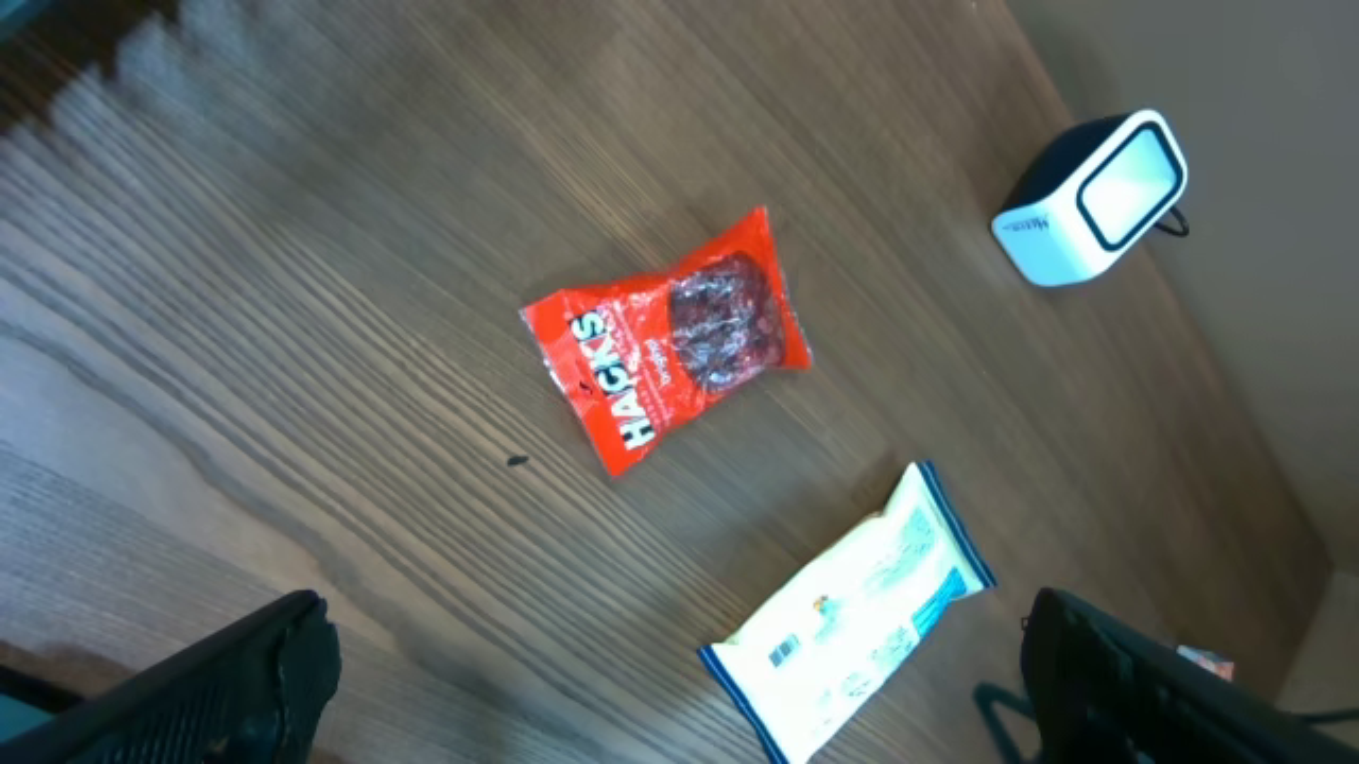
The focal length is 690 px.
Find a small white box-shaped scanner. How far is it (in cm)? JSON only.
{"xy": [1101, 183], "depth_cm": 51.8}
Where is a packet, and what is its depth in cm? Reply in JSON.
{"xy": [829, 637], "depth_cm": 50.7}
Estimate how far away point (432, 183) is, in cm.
37.6
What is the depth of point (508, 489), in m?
0.410
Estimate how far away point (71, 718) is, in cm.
6.2
